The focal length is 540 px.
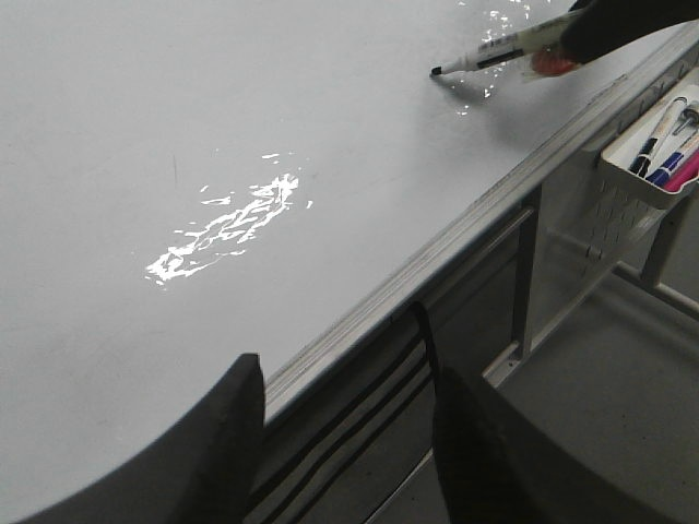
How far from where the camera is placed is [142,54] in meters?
0.276

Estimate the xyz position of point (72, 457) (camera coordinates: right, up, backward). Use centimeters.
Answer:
(-13.4, -10.5, -26.3)

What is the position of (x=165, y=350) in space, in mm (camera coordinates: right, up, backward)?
(-96, -57, -280)

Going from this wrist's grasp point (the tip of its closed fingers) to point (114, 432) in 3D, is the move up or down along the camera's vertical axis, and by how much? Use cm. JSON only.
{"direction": "down", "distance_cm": 6.3}

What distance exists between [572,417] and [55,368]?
3.496 feet

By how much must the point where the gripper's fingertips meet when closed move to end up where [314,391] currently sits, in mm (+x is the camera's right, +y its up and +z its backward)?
(-22, -59, -211)

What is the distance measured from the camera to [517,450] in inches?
3.05

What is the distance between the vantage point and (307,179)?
0.319m

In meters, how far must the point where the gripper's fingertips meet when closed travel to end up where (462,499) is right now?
0.034

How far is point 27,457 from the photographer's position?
0.255 meters

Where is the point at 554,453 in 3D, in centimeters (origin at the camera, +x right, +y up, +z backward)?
(2.9, -3.1, -7.8)

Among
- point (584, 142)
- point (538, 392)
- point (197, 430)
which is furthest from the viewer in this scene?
point (538, 392)

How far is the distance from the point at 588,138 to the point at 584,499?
38.1cm

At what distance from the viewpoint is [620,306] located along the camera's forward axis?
1.233 m

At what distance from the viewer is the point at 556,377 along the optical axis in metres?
1.154

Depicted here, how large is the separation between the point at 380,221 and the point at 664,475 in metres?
0.970

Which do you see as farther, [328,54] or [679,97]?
[679,97]

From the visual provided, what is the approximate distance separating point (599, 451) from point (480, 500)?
112.8cm

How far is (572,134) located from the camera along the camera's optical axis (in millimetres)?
397

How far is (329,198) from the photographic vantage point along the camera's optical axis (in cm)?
32.4

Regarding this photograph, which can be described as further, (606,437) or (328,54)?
(606,437)

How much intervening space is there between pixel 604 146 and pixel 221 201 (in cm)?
43.9

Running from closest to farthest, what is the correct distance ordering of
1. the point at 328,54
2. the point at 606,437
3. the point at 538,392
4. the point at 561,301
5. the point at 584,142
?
1. the point at 328,54
2. the point at 584,142
3. the point at 561,301
4. the point at 606,437
5. the point at 538,392

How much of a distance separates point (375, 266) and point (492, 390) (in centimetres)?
24.0

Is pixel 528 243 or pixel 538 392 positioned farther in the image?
pixel 538 392

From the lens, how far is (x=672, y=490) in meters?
0.976

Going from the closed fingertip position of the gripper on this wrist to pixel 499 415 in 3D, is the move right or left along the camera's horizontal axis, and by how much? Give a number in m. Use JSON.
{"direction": "right", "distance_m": 0.024}
